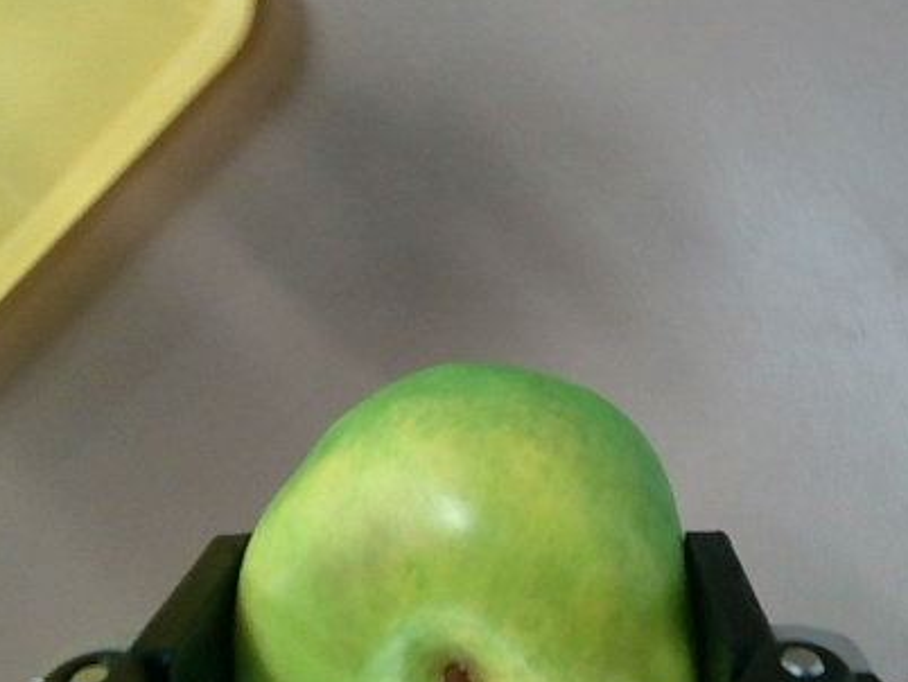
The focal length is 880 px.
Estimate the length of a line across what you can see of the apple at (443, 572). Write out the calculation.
Physical span ≈ 6.9 cm
Endpoints: (240, 572), (683, 572)
Span in pixels = 683 - 240 = 443 px
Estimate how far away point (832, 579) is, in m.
0.339
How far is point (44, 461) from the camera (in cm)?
38.6
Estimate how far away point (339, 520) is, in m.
0.130
